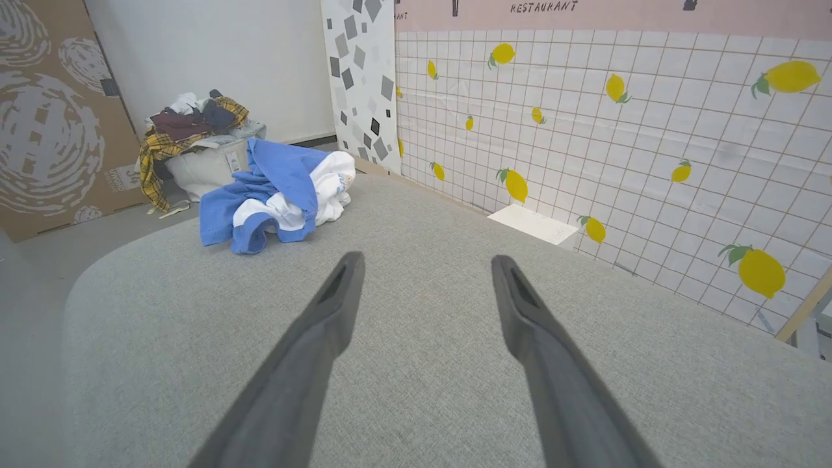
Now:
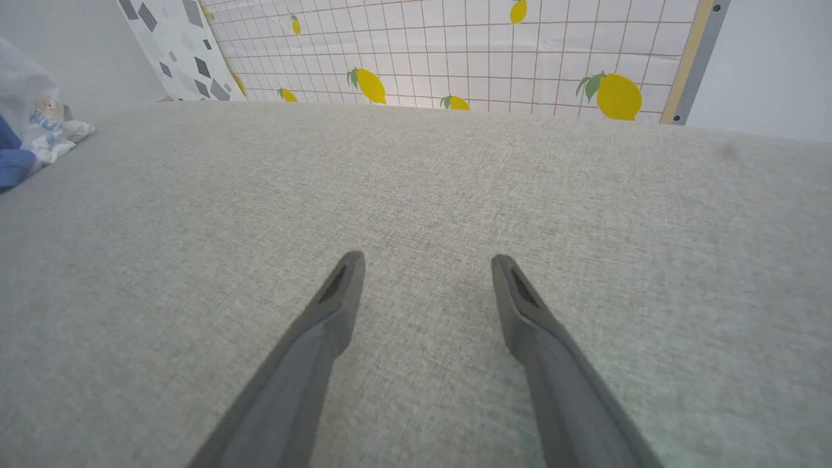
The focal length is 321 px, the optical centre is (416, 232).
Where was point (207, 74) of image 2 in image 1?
[376, 132]
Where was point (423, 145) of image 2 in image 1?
[634, 320]
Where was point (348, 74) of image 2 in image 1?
[499, 171]
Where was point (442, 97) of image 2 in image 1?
[581, 215]
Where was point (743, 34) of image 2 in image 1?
out of view
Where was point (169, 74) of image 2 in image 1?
[345, 122]
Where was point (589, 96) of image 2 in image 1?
[730, 261]
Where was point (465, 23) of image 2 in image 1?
[626, 167]
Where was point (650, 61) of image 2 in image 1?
[803, 252]
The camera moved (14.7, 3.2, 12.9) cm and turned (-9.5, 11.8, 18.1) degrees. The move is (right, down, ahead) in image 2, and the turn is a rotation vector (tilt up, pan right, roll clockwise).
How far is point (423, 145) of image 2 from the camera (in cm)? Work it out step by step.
Same point in image 1: (634, 320)
Lens distortion: small
Without the rotation = (634, 320) rotated by (9.5, -11.8, -18.1) degrees = (553, 206)
Disparity in x = 553 - 423 = 130 px
Pixels from centre = 553 - 416 = 137 px
Depth = (focal length * move right - pixels from centre * move ahead) / disparity = (321 * 14.7 - 137 * 12.9) / 130 = (4718.7 - 1767.3) / 130 = 2951.4 / 130 = 22.7 cm
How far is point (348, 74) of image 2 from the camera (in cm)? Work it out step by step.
Same point in image 1: (499, 171)
Lens distortion: small
Without the rotation = (499, 171) rotated by (9.5, -11.8, -18.1) degrees = (403, 103)
Disparity in x = 403 - 348 = 55 px
Pixels from centre = 403 - 416 = -13 px
Depth = (focal length * move right - pixels from centre * move ahead) / disparity = (321 * 14.7 - (-13) * 12.9) / 55 = (4718.7 - (-167.7)) / 55 = 4886.4 / 55 = 88.8 cm
